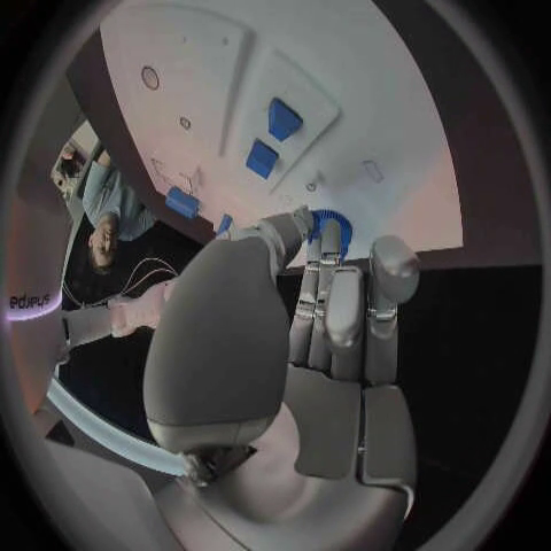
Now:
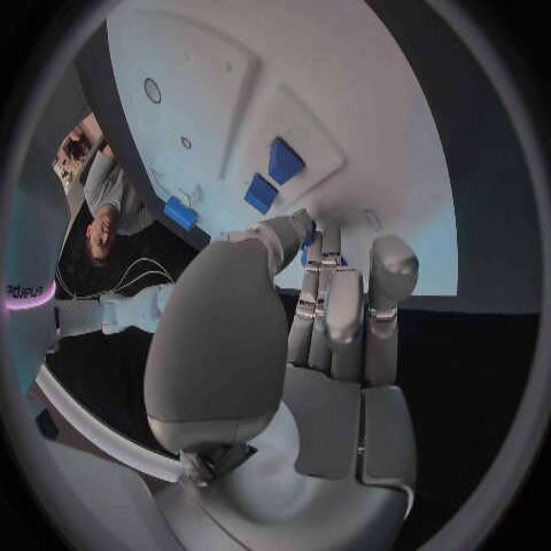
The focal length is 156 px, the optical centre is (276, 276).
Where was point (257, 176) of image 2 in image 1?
[257, 141]
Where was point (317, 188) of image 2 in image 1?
[316, 146]
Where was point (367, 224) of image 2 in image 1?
[368, 176]
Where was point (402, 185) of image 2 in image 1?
[396, 131]
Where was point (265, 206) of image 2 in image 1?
[267, 169]
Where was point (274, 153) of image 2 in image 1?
[273, 113]
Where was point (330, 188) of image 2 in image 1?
[328, 144]
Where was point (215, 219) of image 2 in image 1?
[217, 198]
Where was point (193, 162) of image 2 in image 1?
[193, 142]
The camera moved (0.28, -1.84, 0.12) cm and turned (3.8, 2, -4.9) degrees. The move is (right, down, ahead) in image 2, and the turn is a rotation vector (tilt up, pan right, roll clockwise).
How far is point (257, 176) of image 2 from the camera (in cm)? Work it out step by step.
Same point in image 1: (257, 141)
Lens distortion: too large to triangulate
Depth by eye ~ 11.2 cm
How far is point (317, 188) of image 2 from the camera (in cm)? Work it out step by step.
Same point in image 1: (316, 146)
Lens distortion: too large to triangulate
Depth by eye ~ 10.8 cm
